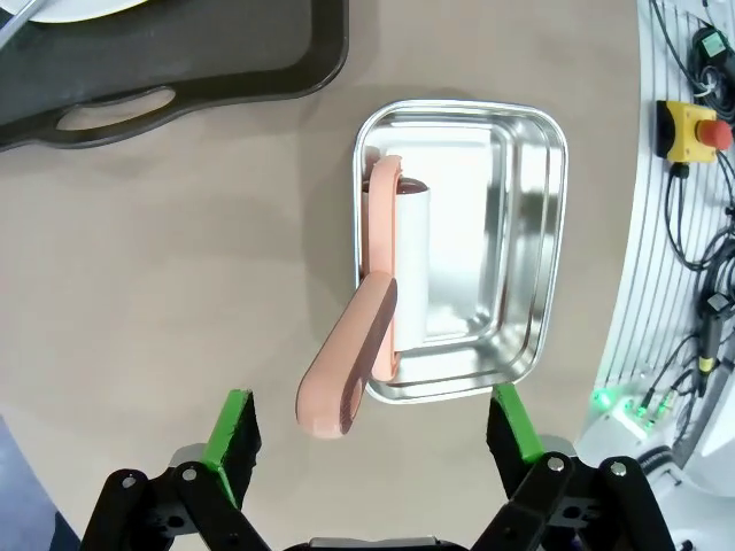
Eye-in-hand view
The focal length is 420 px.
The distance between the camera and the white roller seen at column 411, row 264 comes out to 9.4 inches.
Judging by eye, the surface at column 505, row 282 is 11.8 inches from the camera.
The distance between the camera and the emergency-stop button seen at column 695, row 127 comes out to 15.0 inches.
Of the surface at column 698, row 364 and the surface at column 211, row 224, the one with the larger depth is the surface at column 698, row 364.
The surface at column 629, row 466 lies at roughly 3.4 inches from the camera.
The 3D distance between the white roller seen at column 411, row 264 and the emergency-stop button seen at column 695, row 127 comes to 17.8 inches.
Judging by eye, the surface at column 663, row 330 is 22.4 inches from the camera.
